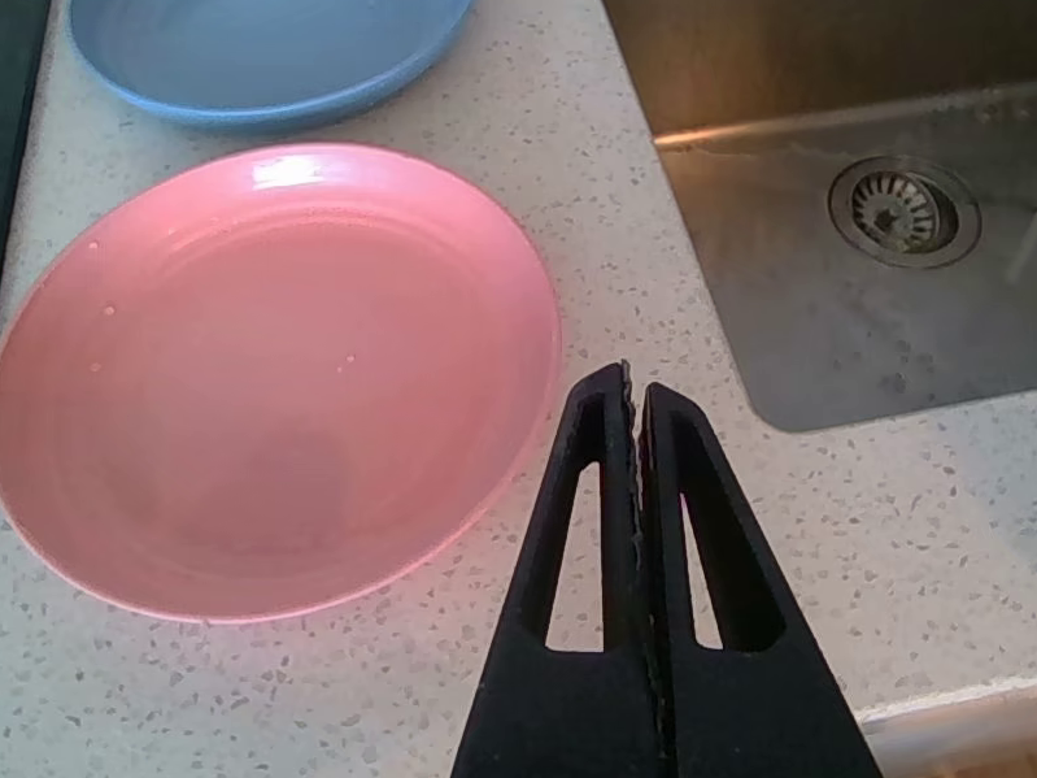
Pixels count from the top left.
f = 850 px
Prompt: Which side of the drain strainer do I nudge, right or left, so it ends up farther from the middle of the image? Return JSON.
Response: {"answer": "left"}

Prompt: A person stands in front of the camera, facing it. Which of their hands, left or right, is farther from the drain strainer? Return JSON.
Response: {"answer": "right"}

